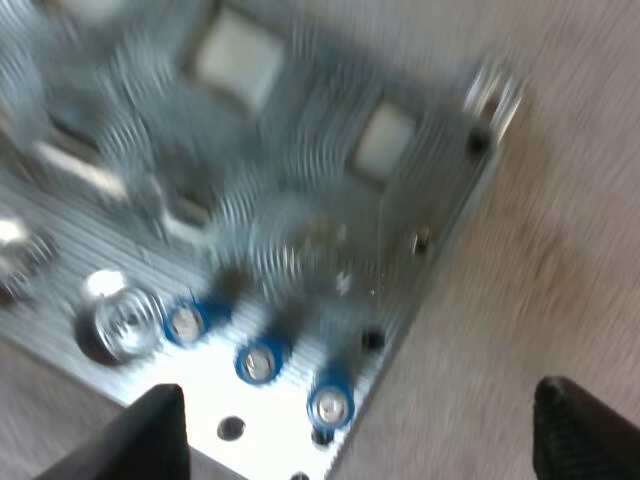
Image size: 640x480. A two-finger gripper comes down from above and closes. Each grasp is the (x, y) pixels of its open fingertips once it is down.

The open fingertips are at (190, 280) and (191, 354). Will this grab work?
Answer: Yes

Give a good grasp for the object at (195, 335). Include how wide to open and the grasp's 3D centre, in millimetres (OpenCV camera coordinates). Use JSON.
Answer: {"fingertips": [[192, 361], [193, 273]], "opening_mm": 37, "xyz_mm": [-56, 28, 255]}

